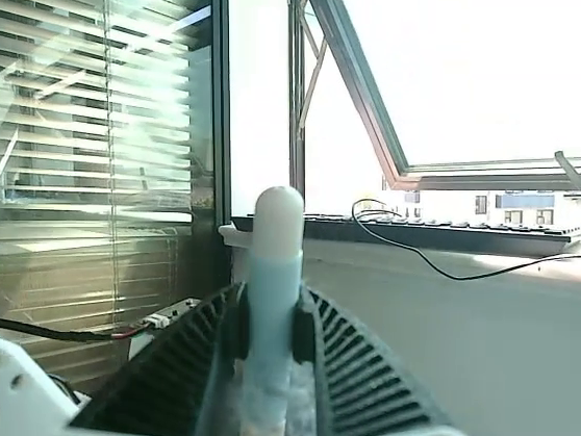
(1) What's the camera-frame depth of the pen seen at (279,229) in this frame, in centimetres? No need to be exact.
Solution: 11 centimetres
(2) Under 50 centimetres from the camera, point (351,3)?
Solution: no
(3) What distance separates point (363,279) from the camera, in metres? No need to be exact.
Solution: 0.60 metres
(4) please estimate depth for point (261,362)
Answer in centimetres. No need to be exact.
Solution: 12 centimetres
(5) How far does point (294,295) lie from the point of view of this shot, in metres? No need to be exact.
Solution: 0.12 metres
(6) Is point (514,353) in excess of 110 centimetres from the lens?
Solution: no
